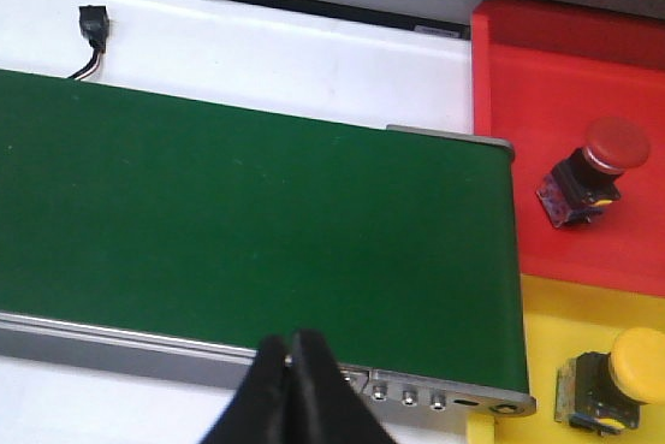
Operator: If you faced the camera, which of your ears, right or left, would be nearer to the yellow button at x=643, y=355?
Robot: Left.
Operator: Suppose I mirror this picture across its horizontal axis. Would the red button at x=617, y=142 then appear on the left or right?
Robot: Right.
